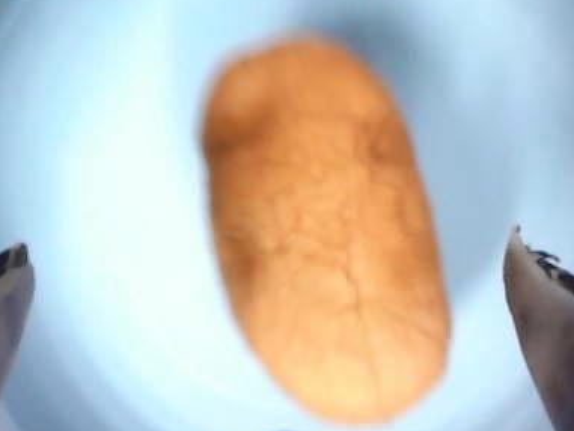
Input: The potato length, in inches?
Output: 3.6
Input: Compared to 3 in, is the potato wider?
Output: No.
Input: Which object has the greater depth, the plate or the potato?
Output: plate
